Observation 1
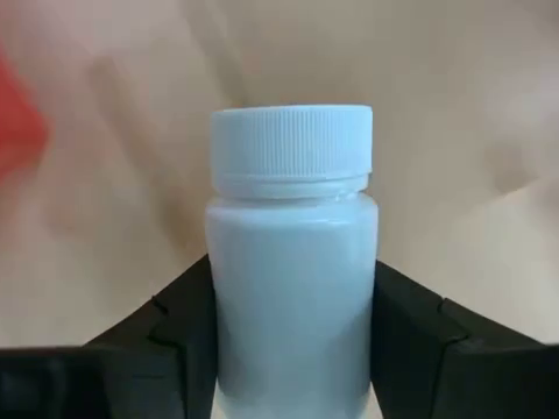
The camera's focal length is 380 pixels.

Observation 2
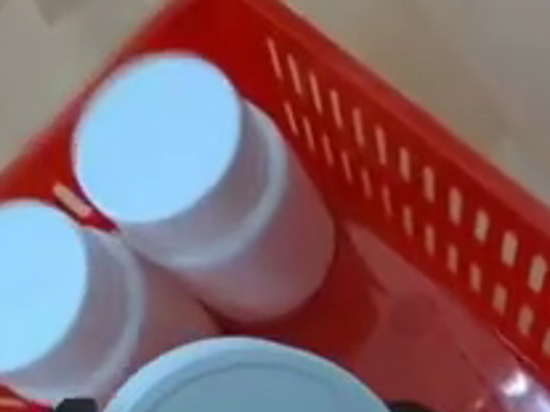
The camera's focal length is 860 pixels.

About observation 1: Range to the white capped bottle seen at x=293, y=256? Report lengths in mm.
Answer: 73 mm
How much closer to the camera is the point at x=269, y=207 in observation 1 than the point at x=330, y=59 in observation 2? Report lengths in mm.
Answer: 106 mm
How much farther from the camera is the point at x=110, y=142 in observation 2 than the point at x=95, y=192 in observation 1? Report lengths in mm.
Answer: 34 mm
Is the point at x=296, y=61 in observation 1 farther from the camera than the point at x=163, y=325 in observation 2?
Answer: No
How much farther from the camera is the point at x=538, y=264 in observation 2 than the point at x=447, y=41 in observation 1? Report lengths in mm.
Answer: 23 mm
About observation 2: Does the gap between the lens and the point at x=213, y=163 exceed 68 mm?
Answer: Yes
